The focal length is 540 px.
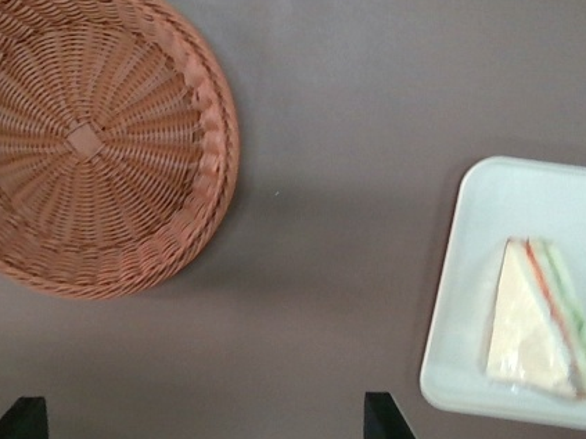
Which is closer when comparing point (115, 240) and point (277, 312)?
point (115, 240)

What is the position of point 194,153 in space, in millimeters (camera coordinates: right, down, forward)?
(-95, -64, 509)

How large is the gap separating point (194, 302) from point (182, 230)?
0.095m

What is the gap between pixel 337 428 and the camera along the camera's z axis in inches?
23.50

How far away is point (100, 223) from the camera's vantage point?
0.522 meters

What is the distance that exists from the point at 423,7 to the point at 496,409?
1.362 ft

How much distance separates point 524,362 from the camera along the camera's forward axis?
580mm

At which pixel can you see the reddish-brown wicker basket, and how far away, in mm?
[78, 191], 515 mm

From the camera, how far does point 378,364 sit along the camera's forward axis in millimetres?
581

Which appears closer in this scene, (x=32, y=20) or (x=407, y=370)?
(x=32, y=20)

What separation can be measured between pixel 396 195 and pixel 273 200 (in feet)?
0.398

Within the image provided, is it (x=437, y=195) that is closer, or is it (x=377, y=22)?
(x=377, y=22)

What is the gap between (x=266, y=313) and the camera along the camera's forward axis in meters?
0.564

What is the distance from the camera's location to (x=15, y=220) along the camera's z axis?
514 millimetres

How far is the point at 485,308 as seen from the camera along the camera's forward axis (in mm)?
567

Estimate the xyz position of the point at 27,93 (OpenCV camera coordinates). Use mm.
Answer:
(-258, -122, 495)

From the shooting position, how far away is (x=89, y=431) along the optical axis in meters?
0.590

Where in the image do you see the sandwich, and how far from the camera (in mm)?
(543, 320), 567 mm

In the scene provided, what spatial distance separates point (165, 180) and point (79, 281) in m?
0.128
